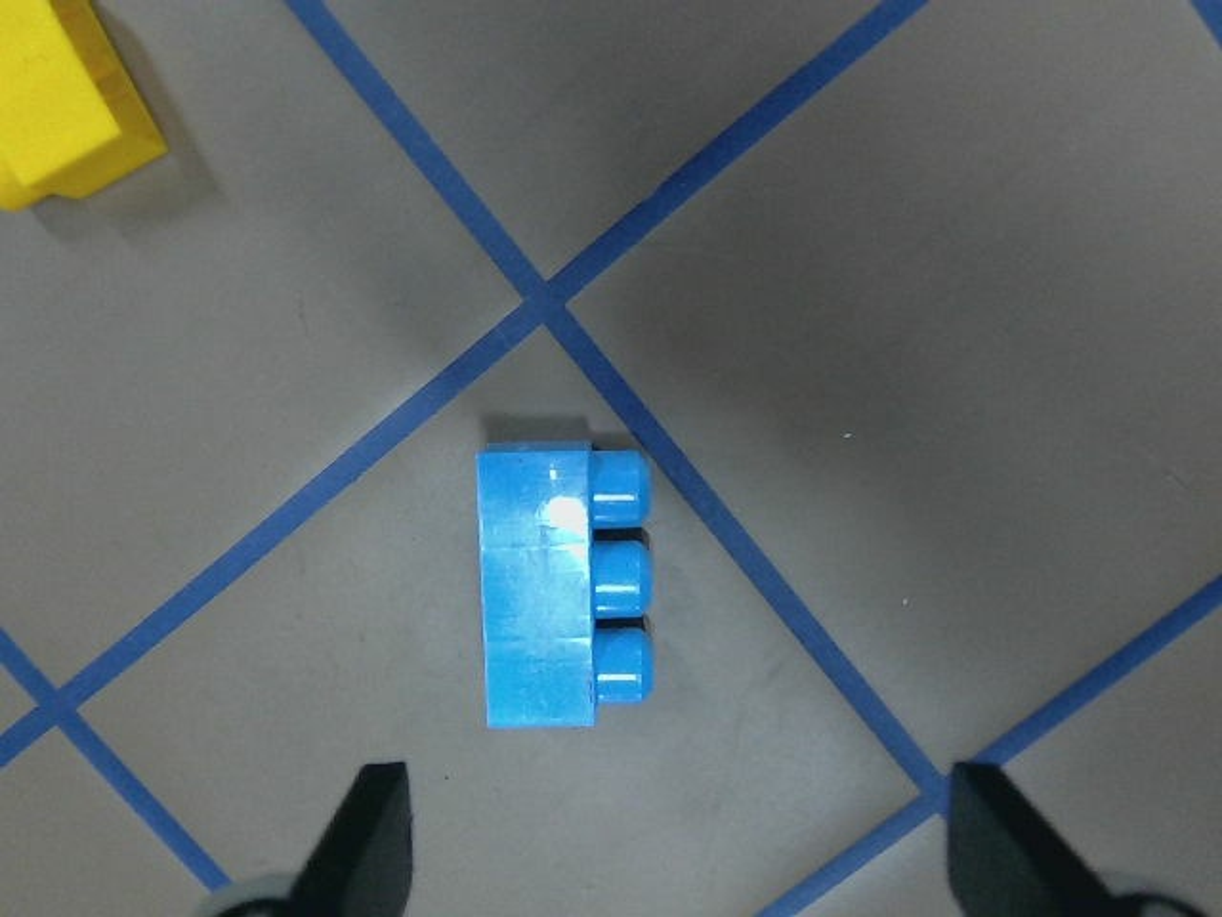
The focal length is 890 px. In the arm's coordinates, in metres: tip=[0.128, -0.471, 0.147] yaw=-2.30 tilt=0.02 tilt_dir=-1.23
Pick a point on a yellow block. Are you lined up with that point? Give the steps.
Yellow block: pixel (79, 128)
Spot straight below the gripper: (651, 590)
Gap right in the image ~ -0.179 m
Gap up in the image ~ 0.154 m
Image right, in the arm's axes = (cos(yaw), sin(yaw)) = (cos(-2.30), sin(-2.30)) = (-0.666, -0.746)
Image up, in the arm's axes = (-sin(yaw), cos(yaw)) = (0.746, -0.666)
Move = gap right * image right + gap up * image up = -0.179 * (-0.666, -0.746) + 0.154 * (0.746, -0.666) = (0.234, 0.031) m
New position = tip + move = (0.128, -0.471) + (0.234, 0.031) = (0.362, -0.440) m
Distance to move = sqrt(0.234**2 + 0.031**2) = 0.236 m
Lined up (within 0.02 m)? 0.236 >= 0.02, so no
